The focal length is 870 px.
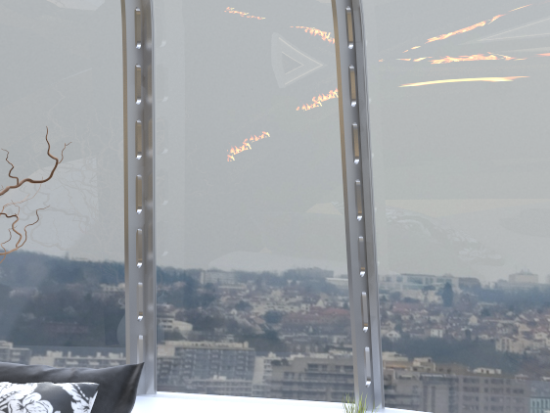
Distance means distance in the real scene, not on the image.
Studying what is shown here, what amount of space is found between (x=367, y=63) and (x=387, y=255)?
1020mm

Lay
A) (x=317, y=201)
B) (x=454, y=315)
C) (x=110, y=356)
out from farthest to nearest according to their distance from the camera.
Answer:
(x=110, y=356)
(x=317, y=201)
(x=454, y=315)

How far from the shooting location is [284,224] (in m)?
4.74

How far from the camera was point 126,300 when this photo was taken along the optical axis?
4667mm

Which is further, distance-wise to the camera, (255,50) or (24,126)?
(24,126)

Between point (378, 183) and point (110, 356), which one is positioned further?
point (110, 356)

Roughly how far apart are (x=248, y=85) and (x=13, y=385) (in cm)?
212

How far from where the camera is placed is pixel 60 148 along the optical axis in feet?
16.2

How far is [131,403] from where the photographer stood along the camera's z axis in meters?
3.42

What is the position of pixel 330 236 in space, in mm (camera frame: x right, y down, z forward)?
(300, 161, 4699)

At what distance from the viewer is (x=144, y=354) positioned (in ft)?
16.3

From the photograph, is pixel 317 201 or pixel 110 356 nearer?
pixel 317 201

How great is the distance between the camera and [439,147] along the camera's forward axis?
4.27 meters

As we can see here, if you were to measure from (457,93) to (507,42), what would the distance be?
14.0 inches

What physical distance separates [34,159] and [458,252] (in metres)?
2.42

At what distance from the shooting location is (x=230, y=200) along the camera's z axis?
478 cm

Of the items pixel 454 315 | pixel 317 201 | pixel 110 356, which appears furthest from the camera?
pixel 110 356

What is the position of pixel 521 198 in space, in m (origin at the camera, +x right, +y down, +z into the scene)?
(1.15, -0.04, 4.01)

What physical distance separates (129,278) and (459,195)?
1.78 m

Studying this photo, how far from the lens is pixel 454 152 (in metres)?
4.22

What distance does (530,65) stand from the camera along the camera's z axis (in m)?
3.88

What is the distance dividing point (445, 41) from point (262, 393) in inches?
85.9

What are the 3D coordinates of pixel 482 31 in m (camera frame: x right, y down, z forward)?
(0.98, -0.82, 4.02)
